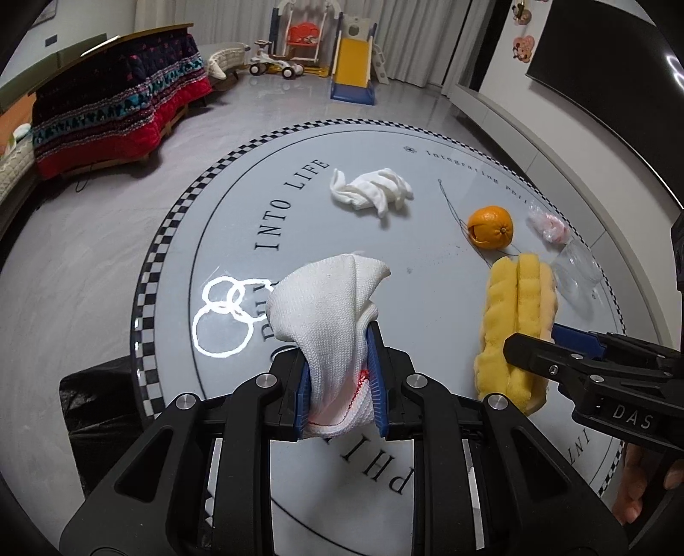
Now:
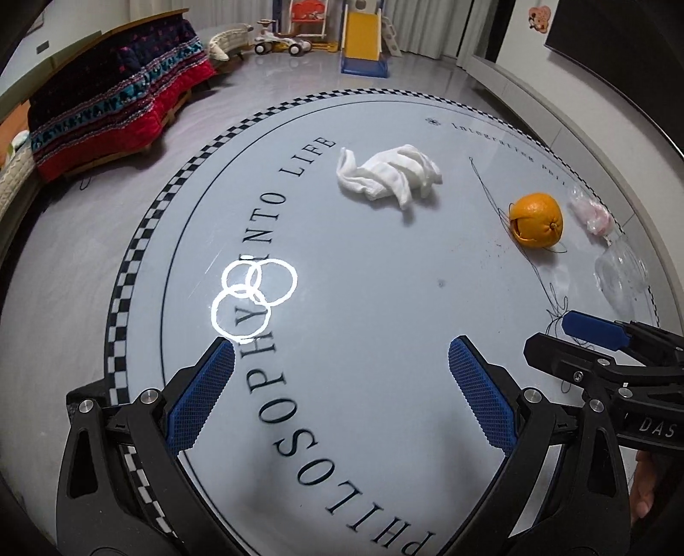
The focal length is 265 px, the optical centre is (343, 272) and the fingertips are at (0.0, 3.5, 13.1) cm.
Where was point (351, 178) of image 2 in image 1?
[341, 192]
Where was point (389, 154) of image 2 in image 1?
[372, 175]
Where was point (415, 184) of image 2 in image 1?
[391, 199]
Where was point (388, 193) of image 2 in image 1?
[370, 205]
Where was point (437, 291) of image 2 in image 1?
[406, 276]
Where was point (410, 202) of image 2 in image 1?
[386, 212]
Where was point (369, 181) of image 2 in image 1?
[355, 195]
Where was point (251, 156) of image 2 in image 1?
[260, 171]
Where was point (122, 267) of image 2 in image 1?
[145, 267]
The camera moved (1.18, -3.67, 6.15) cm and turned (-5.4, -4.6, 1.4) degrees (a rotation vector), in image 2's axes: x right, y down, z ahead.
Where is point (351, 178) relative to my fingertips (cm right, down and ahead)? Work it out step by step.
In image 1: (341, 192)
Lens distortion: too large to triangulate
Depth by eye ≈ 22.8 cm
Right of the camera ≈ 0.7 cm
Down from the camera ≈ -8.5 cm
Offset = (right, down, depth) - fingertips = (0.7, -8.5, 22.8) - (0.0, 3.5, 13.1) = (0.7, -12.0, 9.7) cm
Between the fingers? no
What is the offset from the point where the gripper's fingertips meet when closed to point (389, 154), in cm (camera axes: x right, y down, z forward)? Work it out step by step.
In image 1: (372, 175)
Lens distortion: too large to triangulate
Depth by eye ≈ 23.8 cm
Right of the camera ≈ 4.5 cm
Down from the camera ≈ -11.5 cm
Offset = (right, down, depth) - fingertips = (4.5, -11.5, 23.8) - (0.0, 3.5, 13.1) = (4.5, -15.0, 10.7) cm
Between the fingers? no
